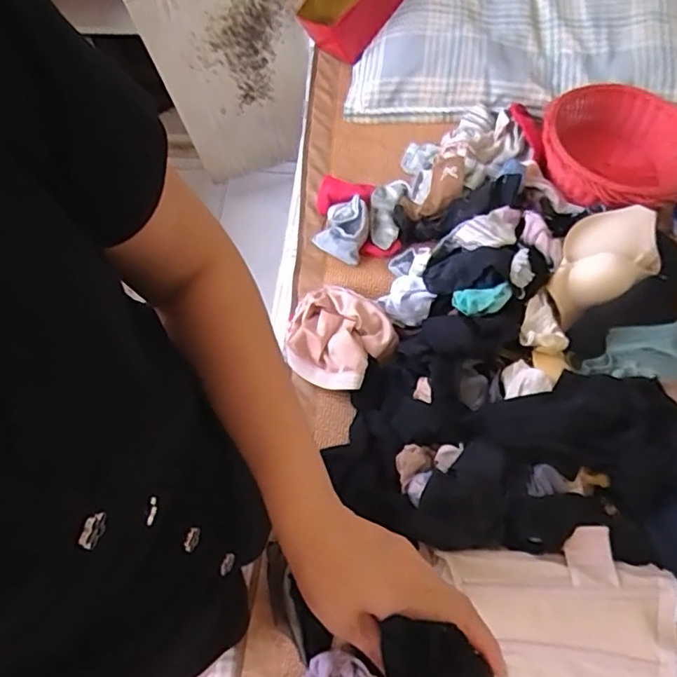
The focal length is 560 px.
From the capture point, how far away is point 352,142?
1.115 m

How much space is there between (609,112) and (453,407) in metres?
0.692

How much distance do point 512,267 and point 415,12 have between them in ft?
2.011

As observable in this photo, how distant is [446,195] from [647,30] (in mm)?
553

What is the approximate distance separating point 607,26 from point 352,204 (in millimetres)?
640

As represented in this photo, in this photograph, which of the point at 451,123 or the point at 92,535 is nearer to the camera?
the point at 92,535

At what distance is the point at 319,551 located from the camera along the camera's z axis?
0.358 meters

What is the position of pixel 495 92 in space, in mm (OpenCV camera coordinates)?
(304, -477, 1080)

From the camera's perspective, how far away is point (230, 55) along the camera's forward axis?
1232mm

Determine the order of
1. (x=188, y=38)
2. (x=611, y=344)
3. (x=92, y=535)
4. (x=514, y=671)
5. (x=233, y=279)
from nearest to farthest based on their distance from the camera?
(x=92, y=535) → (x=233, y=279) → (x=514, y=671) → (x=611, y=344) → (x=188, y=38)

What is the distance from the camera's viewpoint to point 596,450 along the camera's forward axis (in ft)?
2.386

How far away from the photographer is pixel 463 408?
0.796 metres

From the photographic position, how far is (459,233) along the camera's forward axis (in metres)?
0.922

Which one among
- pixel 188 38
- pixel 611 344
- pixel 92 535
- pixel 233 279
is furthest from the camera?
pixel 188 38

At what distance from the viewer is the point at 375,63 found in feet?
3.615

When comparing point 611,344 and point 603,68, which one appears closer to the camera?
point 611,344

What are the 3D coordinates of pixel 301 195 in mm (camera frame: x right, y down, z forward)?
(-72, -273, 1067)

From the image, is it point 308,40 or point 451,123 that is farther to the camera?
point 308,40

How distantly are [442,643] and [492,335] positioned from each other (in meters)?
0.539

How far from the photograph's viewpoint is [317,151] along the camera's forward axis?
3.596ft

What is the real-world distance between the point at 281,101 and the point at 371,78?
1.138ft

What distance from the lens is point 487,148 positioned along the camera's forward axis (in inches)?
41.42

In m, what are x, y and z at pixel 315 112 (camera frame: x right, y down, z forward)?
(-0.046, -0.457, 1.125)
